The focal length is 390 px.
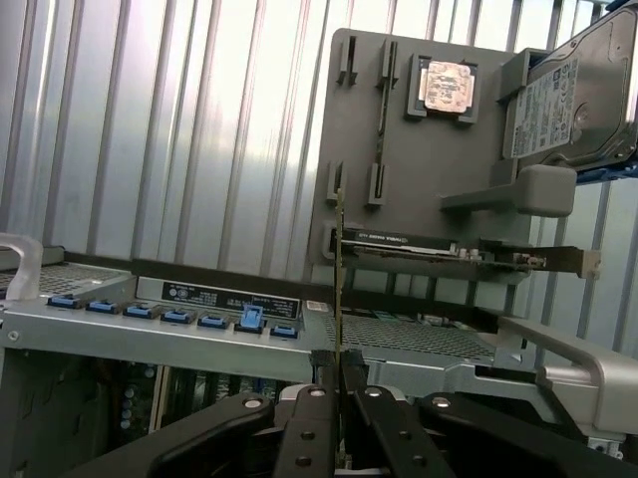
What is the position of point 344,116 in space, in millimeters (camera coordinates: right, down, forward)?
(24, -116, 355)

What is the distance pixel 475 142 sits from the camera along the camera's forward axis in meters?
0.363

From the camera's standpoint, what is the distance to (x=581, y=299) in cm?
38.4

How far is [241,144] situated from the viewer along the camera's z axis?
357 millimetres

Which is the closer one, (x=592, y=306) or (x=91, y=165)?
(x=91, y=165)

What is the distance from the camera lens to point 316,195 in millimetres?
356

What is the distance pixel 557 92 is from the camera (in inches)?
11.28

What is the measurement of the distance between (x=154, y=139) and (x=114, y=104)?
0.047 meters

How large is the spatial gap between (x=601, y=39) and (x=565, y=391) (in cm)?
22.2

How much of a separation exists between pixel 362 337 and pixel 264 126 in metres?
0.214

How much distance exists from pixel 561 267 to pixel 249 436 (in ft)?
0.854

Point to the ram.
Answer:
(340,269)

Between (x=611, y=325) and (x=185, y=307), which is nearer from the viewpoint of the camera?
(x=185, y=307)

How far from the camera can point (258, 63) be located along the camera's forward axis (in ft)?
1.173

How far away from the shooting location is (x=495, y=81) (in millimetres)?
363

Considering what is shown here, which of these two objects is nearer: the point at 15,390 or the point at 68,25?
the point at 15,390

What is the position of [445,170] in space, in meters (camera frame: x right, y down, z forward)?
(0.117, -0.068, 0.362)

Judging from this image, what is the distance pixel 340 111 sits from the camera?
0.355m
